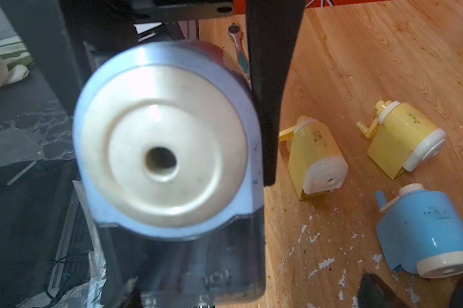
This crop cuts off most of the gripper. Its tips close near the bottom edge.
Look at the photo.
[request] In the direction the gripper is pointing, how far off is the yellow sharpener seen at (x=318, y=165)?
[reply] I'd say 19.3 centimeters.
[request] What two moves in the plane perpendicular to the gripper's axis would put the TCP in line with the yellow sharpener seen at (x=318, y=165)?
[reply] Move 7.1 centimeters to the right and 7.6 centimeters down.
